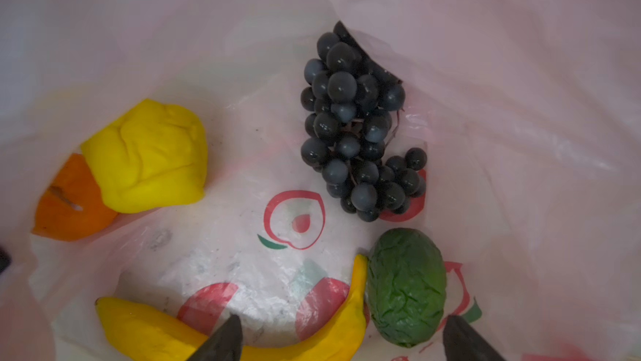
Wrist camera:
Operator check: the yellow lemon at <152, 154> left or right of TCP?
left
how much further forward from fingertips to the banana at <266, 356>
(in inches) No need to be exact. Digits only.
2
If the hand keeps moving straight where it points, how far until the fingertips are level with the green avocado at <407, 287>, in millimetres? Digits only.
49
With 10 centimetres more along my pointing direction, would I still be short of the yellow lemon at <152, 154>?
Nope.
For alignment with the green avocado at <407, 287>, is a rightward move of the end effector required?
Yep.
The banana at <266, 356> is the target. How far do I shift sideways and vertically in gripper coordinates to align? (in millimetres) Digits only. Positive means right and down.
-57, 93
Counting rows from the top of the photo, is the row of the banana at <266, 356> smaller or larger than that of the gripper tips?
Larger.
